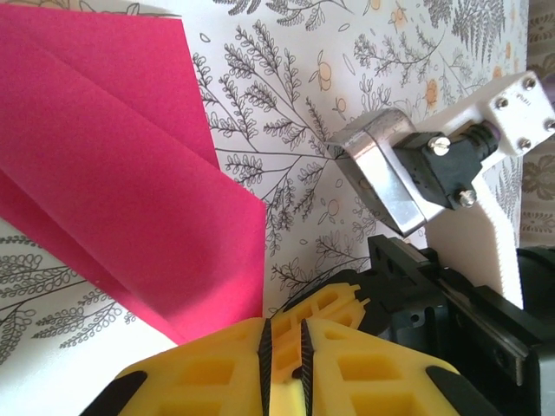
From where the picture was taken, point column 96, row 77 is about 96 mm away.
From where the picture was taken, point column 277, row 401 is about 117 mm away.
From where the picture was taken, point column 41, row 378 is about 95 mm away.
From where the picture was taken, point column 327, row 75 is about 171 mm away.
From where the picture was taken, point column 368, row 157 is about 108 mm away.
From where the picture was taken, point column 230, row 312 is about 135 mm away.
